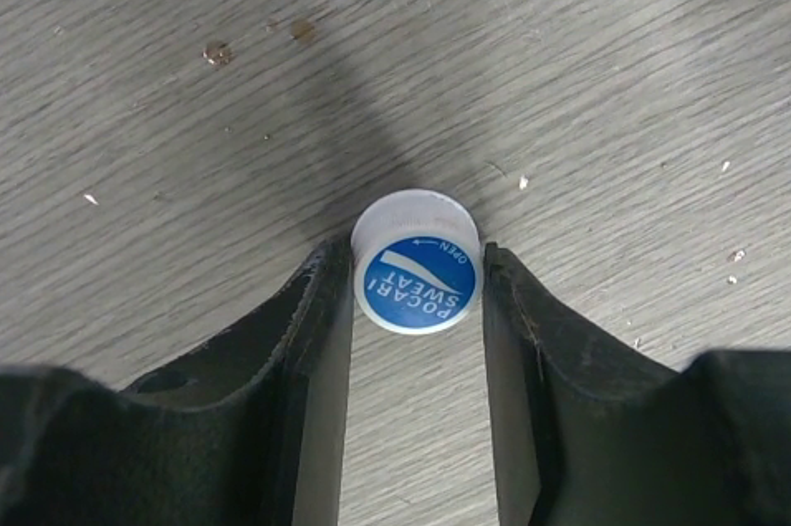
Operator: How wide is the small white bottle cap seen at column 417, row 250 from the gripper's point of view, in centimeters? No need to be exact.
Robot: Close to 3 centimeters.
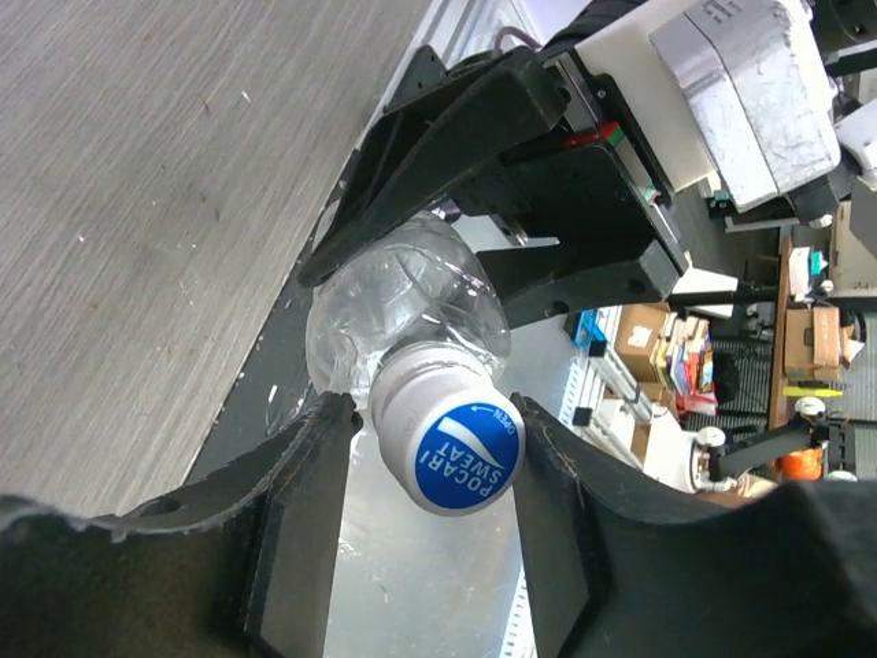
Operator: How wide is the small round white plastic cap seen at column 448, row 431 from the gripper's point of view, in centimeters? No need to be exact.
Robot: Close to 3 centimeters.
